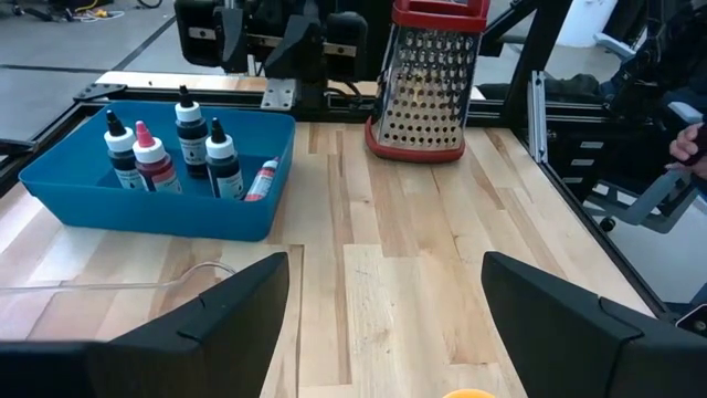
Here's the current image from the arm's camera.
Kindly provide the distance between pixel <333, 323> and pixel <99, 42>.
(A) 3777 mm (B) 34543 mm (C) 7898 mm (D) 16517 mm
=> A
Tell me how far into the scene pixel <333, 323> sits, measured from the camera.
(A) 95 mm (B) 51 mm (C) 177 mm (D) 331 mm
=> D
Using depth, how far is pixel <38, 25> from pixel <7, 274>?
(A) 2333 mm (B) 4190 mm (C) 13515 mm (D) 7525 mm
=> B
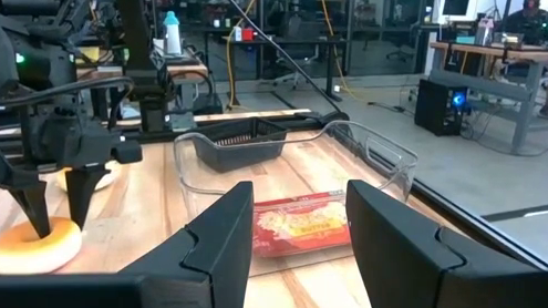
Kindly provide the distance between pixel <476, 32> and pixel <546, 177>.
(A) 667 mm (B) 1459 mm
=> B
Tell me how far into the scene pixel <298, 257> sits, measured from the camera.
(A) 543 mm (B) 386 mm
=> B
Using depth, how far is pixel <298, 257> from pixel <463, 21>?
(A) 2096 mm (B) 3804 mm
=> B
